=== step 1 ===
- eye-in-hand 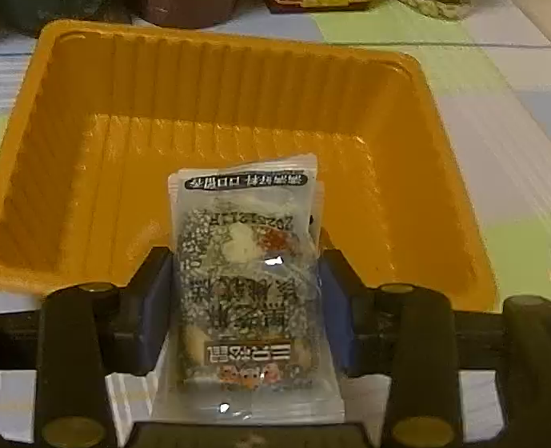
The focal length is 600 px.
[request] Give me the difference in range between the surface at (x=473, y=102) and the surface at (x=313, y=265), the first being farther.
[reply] 0.368 metres
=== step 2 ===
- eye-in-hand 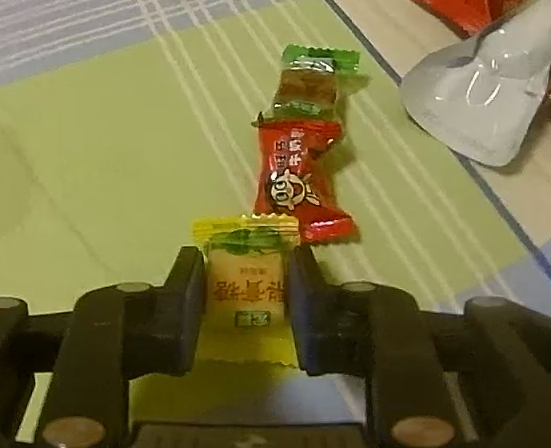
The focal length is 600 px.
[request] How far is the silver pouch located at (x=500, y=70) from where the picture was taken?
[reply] 0.197 metres
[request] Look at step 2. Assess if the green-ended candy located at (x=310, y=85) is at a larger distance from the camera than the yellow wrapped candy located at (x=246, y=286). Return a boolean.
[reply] True
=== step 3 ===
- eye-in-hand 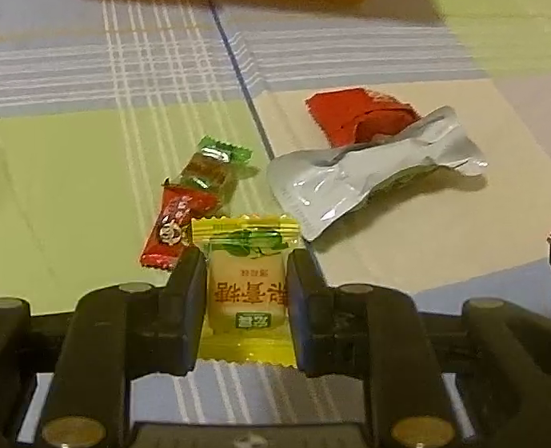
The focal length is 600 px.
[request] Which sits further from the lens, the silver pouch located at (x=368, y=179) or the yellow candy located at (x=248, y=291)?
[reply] The silver pouch
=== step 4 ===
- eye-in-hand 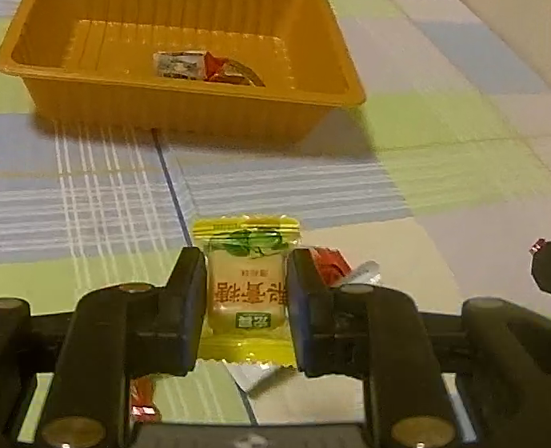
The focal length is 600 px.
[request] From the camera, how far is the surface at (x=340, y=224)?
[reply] 0.436 metres
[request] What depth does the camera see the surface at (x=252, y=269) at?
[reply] 0.156 metres
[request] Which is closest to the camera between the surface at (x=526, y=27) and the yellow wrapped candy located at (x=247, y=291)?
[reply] The yellow wrapped candy located at (x=247, y=291)
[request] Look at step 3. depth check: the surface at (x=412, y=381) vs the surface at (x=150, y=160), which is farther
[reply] The surface at (x=150, y=160)
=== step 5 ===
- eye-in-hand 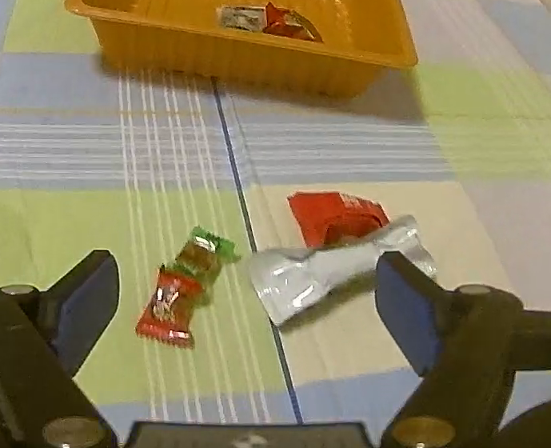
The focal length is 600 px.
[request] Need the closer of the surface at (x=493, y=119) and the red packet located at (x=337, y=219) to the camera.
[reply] The red packet located at (x=337, y=219)
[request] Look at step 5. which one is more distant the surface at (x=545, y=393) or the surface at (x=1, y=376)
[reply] The surface at (x=545, y=393)
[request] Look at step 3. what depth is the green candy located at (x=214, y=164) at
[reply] 0.299 metres
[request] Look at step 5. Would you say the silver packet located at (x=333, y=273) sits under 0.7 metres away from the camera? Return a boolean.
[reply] True
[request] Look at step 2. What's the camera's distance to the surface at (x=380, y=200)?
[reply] 0.195 metres
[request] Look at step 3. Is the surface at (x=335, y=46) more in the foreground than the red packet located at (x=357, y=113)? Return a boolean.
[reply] False
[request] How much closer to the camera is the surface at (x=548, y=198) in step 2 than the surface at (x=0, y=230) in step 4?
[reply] 0.171 metres
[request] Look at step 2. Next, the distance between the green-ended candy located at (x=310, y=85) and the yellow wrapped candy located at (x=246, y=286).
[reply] 0.083 metres
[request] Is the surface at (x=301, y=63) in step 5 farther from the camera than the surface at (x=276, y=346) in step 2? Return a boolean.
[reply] True
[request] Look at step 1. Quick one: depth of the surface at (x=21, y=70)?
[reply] 0.433 metres
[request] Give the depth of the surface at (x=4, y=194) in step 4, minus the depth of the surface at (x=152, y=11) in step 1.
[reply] -0.109 metres
